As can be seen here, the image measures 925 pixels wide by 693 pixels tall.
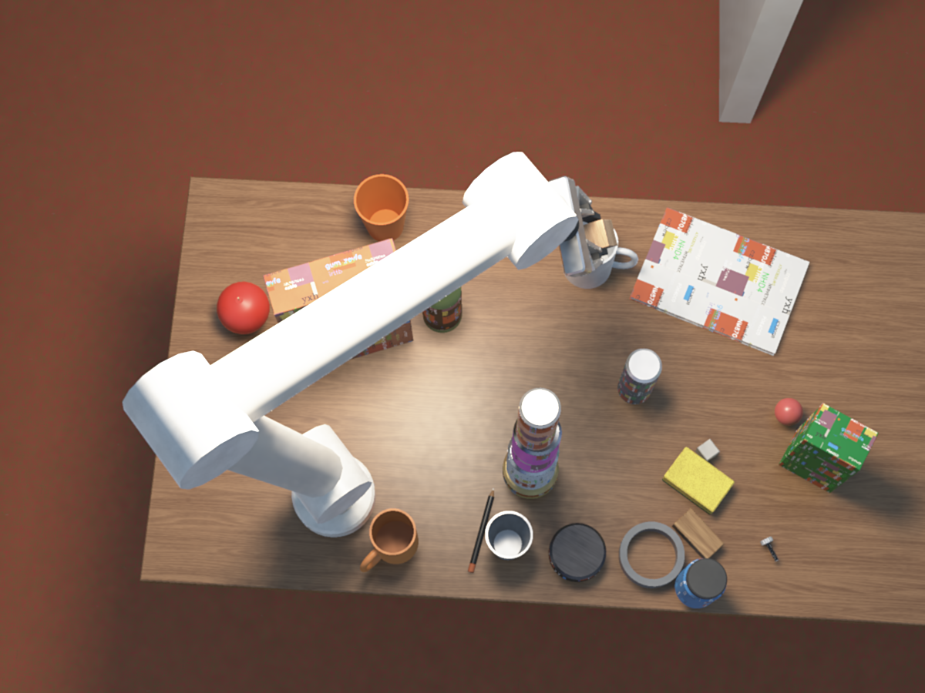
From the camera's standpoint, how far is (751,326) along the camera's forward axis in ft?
7.13

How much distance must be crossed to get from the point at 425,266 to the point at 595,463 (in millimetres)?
697

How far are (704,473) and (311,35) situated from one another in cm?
161.7

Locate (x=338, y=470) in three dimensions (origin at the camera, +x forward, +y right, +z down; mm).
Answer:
(1886, -169, 169)

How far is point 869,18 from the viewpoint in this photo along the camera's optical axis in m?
3.21

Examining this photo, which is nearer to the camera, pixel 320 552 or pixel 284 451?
pixel 284 451

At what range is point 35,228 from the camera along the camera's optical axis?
307.6 centimetres

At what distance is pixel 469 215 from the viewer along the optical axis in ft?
5.21

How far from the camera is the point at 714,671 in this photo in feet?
9.13

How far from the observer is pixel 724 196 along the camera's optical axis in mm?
3083

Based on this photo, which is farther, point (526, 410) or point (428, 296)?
point (526, 410)

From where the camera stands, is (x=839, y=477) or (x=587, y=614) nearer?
(x=839, y=477)

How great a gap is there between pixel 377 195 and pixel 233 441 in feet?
2.95

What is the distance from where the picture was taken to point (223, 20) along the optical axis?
3.22 meters

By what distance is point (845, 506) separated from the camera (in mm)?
2102

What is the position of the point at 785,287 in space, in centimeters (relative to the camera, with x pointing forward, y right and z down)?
(219.2, 51.2, -9.4)

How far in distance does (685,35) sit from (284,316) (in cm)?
165.7
